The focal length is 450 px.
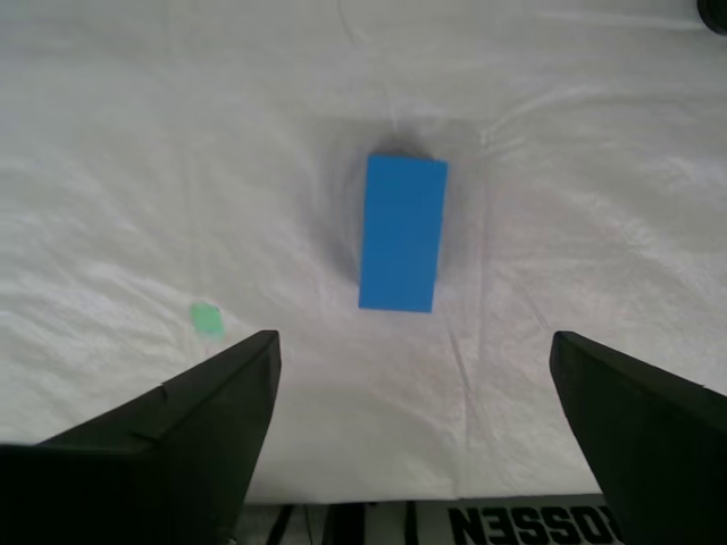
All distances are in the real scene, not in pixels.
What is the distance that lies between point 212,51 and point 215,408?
8.69 inches

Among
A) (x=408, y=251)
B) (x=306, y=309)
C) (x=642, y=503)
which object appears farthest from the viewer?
(x=306, y=309)

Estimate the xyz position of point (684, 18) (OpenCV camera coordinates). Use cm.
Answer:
(16.6, -13.8, 23.6)

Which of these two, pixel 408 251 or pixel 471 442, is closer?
pixel 408 251

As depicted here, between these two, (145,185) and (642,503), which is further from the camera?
(145,185)

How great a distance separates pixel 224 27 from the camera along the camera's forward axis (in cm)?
22.9

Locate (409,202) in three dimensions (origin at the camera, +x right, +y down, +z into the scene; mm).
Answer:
(19, -37, 224)

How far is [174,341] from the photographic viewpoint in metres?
0.28

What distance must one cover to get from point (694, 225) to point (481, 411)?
0.18m

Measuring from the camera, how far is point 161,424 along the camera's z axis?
0.06 m

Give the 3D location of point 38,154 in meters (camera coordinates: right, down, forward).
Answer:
(-0.187, -0.068, 0.246)

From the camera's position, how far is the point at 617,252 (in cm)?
27.2

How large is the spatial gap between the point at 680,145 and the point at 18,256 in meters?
0.39

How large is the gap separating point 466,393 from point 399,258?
121mm

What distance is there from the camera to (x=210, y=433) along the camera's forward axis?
0.07 meters

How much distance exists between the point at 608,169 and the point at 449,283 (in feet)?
0.37

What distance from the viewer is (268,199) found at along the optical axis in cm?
26.0

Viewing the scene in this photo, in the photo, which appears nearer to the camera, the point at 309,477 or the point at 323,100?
the point at 323,100

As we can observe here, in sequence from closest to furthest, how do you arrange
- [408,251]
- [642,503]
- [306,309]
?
[642,503], [408,251], [306,309]

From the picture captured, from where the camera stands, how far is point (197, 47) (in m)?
0.23

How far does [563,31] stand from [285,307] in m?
0.22

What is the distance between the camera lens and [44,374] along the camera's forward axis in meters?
0.29

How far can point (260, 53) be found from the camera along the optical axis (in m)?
0.23
